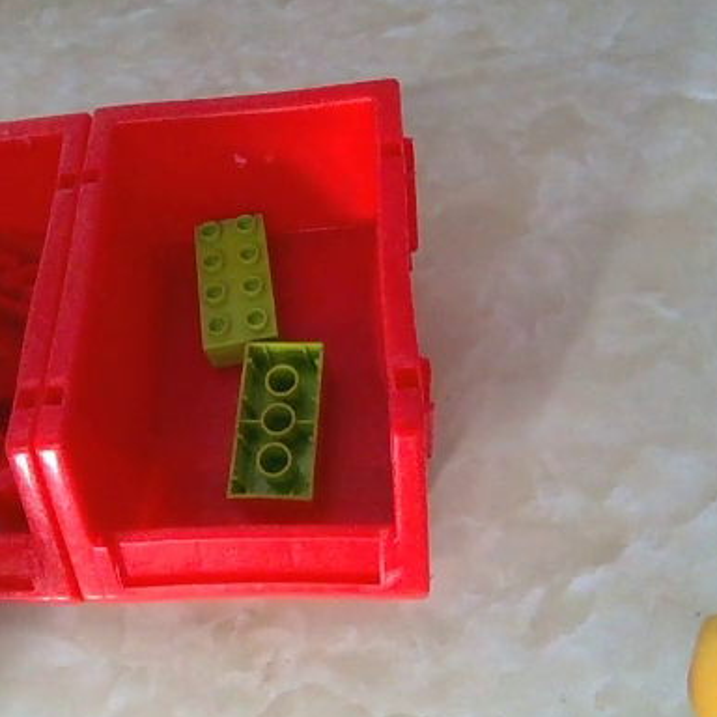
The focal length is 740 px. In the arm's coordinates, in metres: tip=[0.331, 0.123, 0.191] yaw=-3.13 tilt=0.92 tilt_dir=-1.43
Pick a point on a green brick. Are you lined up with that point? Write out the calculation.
Green brick: pixel (282, 372)
Where the gripper would land if lowered vertically: (413, 703)
Offset right in the image: about -0.043 m
Offset up in the image: about 0.119 m
Image right, in the arm's axes = (cos(yaw), sin(yaw)) = (cos(-3.13), sin(-3.13)) = (-1.000, -0.012)
Image up, in the arm's axes = (-sin(yaw), cos(yaw)) = (0.012, -1.000)
Move = offset right * image right + offset up * image up = -0.043 * (-1.000, -0.012) + 0.119 * (0.012, -1.000) = (0.044, -0.118) m
New position = tip + move = (0.331, 0.123) + (0.044, -0.118) = (0.375, 0.005) m
Distance to move = sqrt(0.044^2 + (-0.118)^2) = 0.126 m
Lined up (within 0.02 m)? 0.126 >= 0.02, so no
